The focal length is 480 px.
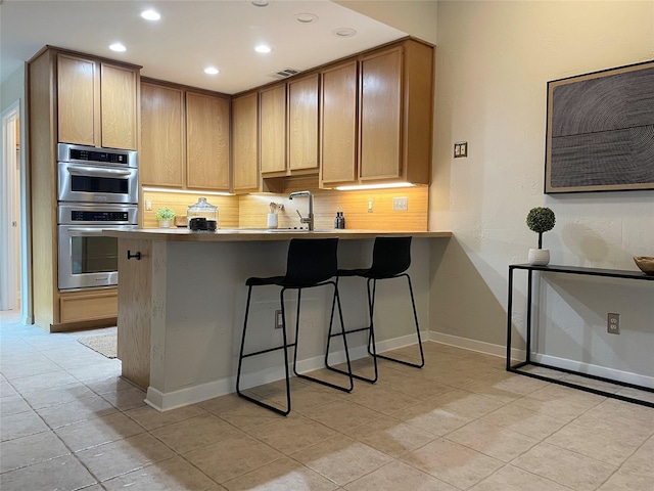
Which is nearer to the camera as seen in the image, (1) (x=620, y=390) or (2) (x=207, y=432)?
(2) (x=207, y=432)

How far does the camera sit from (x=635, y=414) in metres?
2.59

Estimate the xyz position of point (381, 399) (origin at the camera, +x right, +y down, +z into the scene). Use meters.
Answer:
(0.31, 0.88, 2.76)

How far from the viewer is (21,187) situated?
15.5 feet

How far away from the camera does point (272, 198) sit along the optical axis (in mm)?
5793

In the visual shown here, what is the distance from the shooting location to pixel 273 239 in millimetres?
2752

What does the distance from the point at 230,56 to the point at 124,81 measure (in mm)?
1080

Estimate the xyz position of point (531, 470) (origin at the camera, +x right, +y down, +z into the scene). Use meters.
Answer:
(0.84, 0.92, 1.99)

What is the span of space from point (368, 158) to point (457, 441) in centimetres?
256

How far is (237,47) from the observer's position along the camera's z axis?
4094 mm

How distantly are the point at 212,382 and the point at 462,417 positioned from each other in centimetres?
138

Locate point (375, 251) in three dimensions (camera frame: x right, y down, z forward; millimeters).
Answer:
(320, 37, 3191)

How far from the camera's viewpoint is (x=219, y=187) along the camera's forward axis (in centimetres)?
571

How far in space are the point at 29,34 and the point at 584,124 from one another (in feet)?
13.7

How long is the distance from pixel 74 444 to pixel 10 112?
14.0 feet

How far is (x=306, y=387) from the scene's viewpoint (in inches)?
116

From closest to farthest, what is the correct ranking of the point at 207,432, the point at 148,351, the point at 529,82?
the point at 207,432
the point at 148,351
the point at 529,82

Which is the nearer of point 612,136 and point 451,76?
point 612,136

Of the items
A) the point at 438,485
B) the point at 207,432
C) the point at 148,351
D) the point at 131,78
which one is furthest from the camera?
the point at 131,78

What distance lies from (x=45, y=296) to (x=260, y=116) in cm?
278

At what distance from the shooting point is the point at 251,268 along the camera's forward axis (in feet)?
9.55

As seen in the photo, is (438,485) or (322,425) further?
(322,425)

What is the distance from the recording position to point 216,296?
2744 mm
